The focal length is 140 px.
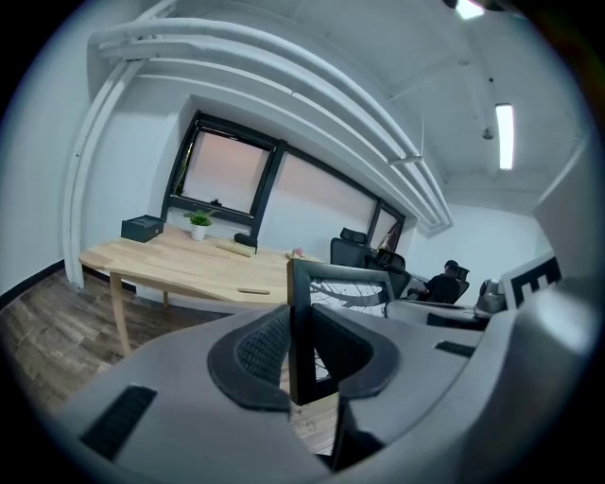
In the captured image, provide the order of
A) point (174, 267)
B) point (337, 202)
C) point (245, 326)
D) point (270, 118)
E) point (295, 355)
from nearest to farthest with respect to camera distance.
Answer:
point (245, 326) → point (295, 355) → point (174, 267) → point (270, 118) → point (337, 202)

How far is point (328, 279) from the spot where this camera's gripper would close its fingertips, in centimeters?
3.1

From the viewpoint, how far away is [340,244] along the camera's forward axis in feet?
5.27

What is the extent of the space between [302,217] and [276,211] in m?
0.33

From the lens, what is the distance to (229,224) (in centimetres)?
132.2

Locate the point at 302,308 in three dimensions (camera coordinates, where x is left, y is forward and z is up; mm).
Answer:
(0, 109, -56)

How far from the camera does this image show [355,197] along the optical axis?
6.379ft

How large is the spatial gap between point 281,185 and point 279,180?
0.209ft

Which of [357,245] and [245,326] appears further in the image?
[357,245]

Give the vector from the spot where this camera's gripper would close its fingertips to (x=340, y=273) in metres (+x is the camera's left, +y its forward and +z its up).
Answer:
(-0.030, 0.026, 0.020)

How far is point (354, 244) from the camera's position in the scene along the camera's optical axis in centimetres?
163.4

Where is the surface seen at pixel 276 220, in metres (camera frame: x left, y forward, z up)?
(0.281, 1.546, 0.211)

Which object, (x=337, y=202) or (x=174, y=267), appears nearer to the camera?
(x=174, y=267)

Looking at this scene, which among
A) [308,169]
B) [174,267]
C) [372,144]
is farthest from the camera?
[308,169]

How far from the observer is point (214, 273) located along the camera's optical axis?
0.50 m

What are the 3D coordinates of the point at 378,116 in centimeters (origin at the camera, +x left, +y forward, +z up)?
(-59.5, 82.3, 96.0)

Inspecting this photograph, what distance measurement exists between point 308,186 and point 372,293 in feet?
5.29

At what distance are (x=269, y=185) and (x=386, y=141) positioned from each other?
1.21 m

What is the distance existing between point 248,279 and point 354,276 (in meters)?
0.52

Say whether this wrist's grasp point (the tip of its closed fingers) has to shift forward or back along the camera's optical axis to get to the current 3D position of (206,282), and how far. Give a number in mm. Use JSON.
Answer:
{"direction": "forward", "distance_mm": 320}

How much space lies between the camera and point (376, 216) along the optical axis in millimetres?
2126

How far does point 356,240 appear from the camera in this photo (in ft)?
5.41

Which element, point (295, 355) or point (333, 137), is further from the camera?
point (333, 137)

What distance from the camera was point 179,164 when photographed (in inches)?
37.37

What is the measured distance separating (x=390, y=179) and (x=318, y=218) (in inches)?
45.30

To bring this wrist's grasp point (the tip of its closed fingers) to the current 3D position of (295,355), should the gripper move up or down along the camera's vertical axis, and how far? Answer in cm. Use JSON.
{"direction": "down", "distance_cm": 4.1}

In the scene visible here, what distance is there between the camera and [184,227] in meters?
1.15
